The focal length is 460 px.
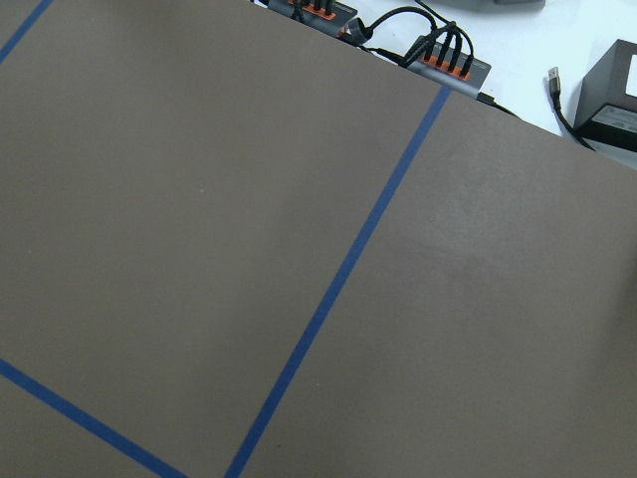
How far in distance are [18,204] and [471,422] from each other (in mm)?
426

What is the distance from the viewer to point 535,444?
348 millimetres

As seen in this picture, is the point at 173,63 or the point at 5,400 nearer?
the point at 5,400

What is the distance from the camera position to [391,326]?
0.37m

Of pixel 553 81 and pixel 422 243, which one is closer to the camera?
pixel 422 243

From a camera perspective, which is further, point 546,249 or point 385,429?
point 546,249

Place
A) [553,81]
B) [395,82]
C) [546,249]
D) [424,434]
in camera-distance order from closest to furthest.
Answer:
[424,434] < [546,249] < [395,82] < [553,81]

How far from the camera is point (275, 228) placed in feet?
1.31

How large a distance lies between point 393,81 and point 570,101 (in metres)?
0.24

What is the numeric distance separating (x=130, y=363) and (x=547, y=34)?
577 millimetres

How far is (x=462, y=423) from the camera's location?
0.35m

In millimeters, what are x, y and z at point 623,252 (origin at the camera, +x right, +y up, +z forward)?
(255, -13, 385)

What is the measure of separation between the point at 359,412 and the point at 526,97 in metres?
0.40

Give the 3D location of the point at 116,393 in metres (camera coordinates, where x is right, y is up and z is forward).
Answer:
(-0.161, -0.124, 0.365)

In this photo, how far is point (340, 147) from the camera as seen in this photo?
0.42m

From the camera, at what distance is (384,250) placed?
391 millimetres

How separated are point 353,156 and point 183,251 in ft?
0.56

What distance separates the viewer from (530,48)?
546 millimetres

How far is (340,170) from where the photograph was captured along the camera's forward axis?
0.41 meters

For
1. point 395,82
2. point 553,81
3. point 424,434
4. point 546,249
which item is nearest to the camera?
point 424,434

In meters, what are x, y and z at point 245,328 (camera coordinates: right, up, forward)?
(-0.061, -0.074, 0.377)

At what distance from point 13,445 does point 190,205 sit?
0.23 metres

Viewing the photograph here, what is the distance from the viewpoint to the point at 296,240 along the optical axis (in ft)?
1.30
